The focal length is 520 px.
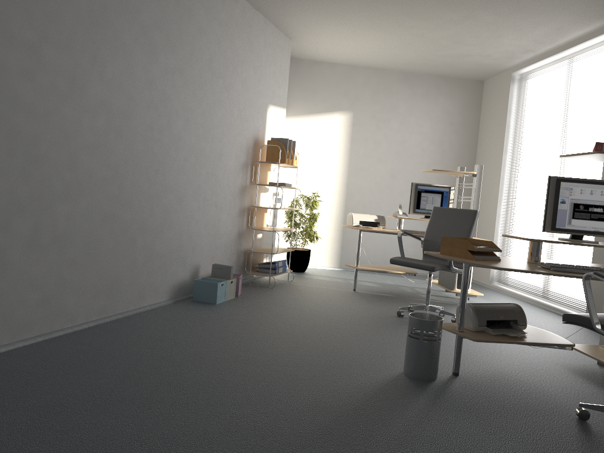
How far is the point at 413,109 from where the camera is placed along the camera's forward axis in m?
7.74

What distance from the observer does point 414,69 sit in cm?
756

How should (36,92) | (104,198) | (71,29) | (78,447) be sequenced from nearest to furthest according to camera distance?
(78,447) < (36,92) < (71,29) < (104,198)

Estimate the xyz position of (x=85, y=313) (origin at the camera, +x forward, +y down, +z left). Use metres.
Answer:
(3.64, 0.61, 1.51)

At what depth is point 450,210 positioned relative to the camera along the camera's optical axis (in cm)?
505

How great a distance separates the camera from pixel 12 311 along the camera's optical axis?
307 centimetres

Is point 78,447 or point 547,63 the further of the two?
point 547,63

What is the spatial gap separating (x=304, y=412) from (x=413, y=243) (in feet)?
18.5

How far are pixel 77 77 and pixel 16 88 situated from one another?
479 millimetres

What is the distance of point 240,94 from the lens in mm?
5501

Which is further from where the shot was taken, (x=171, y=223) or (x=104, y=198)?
(x=171, y=223)

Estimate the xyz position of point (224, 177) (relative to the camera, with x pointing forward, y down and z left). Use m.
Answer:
(5.34, -0.50, 0.79)

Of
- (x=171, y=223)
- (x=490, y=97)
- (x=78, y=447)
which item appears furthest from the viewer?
(x=490, y=97)

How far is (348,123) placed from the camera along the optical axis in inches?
300

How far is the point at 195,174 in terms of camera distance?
15.8ft

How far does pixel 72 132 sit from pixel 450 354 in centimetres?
298

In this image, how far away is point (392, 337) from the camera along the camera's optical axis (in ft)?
13.4

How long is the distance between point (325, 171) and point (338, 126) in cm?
68

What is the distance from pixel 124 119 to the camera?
3819 mm

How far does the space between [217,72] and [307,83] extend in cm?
272

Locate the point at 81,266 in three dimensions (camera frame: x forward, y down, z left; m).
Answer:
(3.56, 0.28, 1.50)

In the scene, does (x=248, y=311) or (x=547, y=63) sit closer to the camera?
(x=248, y=311)

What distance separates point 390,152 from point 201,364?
5.39 meters
